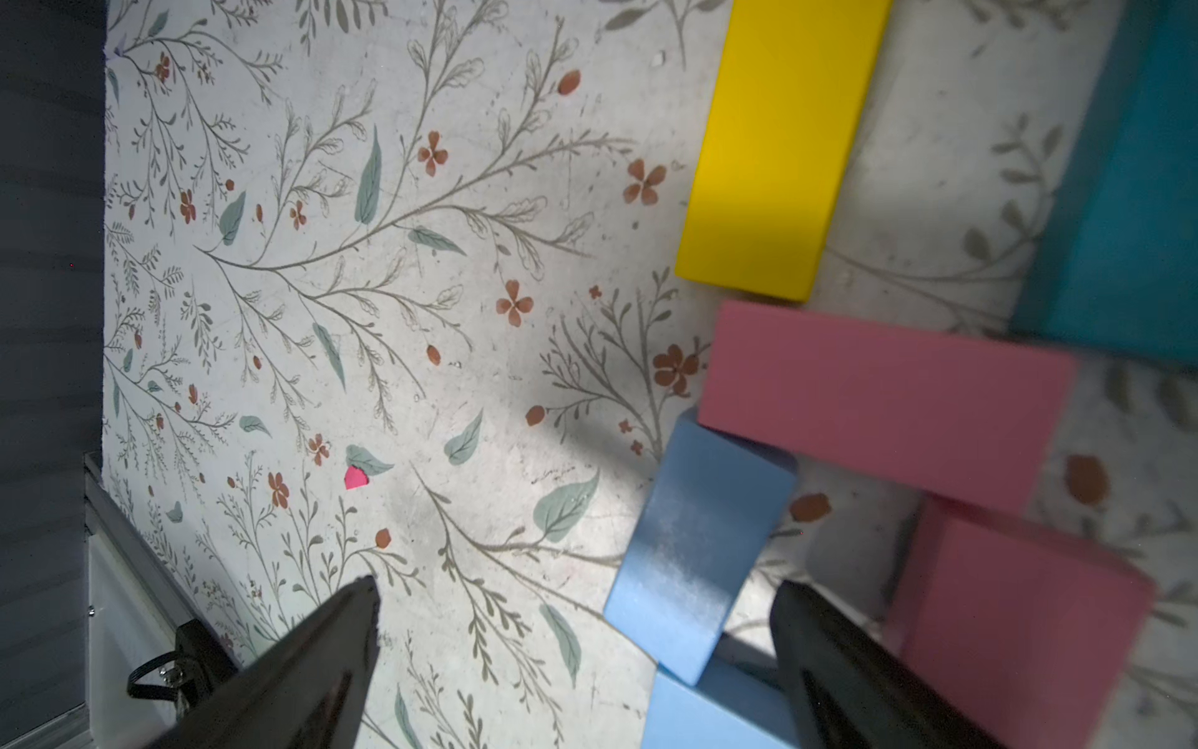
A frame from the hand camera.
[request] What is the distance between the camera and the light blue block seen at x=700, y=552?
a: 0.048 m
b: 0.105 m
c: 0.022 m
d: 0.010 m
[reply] b
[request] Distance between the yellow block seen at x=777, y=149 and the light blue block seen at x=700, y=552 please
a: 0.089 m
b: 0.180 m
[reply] a
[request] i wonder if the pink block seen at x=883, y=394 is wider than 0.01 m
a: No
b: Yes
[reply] b
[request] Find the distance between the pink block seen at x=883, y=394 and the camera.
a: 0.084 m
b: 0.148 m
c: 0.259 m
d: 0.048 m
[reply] a
